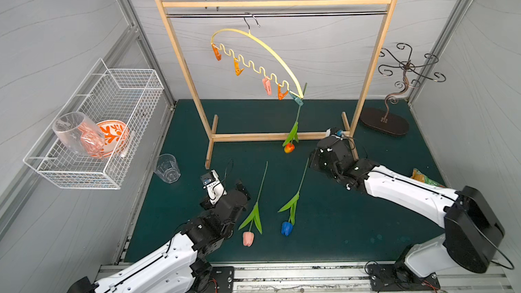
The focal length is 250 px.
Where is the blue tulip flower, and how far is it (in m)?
(287, 226), 0.825 m
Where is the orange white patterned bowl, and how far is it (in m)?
(115, 133), 0.690 m
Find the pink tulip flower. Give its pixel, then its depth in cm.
(248, 237), 80.9 cm
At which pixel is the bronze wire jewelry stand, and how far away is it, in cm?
(394, 124), 112.7 cm
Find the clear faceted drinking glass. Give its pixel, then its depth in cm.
(168, 170), 98.4 cm
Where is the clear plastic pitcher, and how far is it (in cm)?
(71, 129), 49.2 cm
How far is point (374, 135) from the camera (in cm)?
111.7
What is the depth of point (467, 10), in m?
0.91
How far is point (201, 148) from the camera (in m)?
1.03
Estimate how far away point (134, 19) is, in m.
0.93
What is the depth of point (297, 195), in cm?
91.9
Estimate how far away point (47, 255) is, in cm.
59.9
